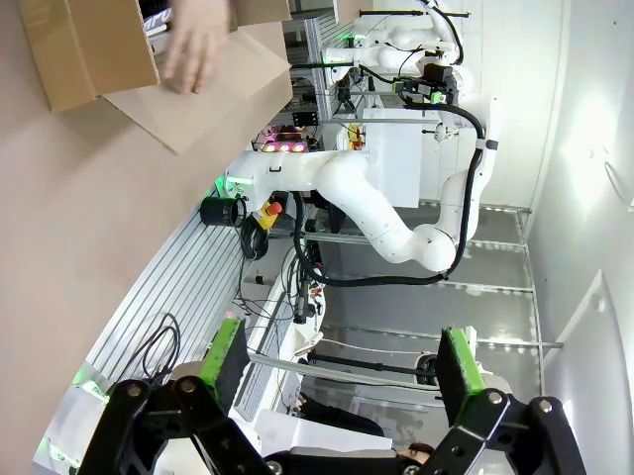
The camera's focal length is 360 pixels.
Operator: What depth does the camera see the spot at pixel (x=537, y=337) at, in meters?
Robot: about 2.928 m
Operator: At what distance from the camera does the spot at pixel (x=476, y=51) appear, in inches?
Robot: about 123.2 in
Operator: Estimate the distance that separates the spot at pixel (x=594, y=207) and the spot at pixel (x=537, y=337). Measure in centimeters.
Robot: about 135.2 cm
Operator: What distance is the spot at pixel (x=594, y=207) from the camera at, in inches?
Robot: about 94.6 in
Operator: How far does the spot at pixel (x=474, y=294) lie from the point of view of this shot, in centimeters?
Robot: about 333.5 cm
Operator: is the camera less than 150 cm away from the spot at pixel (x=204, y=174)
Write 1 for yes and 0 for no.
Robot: 1
